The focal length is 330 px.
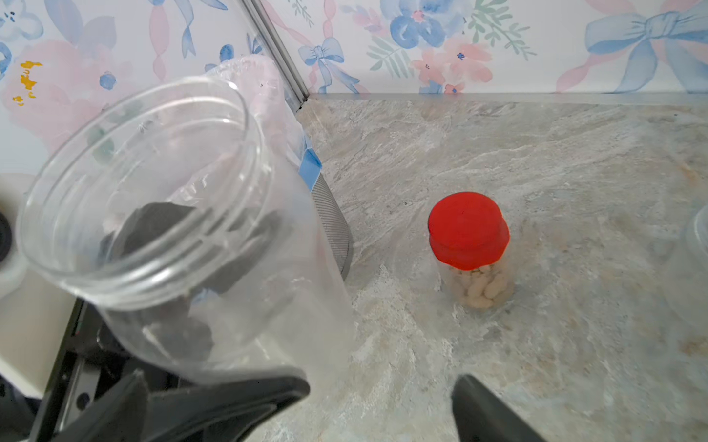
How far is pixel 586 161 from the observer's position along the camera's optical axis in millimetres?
473

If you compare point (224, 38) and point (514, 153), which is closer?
point (514, 153)

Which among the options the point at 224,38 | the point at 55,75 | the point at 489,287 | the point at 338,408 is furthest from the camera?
the point at 224,38

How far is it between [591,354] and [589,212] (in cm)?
15.8

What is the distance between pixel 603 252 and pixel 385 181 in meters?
0.300

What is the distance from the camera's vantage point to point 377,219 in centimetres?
55.1

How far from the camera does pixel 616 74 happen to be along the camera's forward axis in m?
0.517

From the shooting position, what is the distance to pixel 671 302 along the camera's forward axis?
1.189 feet

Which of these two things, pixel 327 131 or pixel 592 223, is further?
pixel 327 131

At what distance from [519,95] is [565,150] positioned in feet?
0.455

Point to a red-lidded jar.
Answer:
(472, 251)

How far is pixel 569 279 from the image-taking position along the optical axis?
15.84 inches

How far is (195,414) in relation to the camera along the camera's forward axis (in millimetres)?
110

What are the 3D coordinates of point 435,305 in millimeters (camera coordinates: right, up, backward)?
(97, -98, -439)

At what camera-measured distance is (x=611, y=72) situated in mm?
519

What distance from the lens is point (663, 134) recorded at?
0.457m

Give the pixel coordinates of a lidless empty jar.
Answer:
(159, 215)

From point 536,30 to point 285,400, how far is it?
1.945 ft

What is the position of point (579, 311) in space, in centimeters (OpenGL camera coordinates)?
(22.7, -8.5, -38.3)
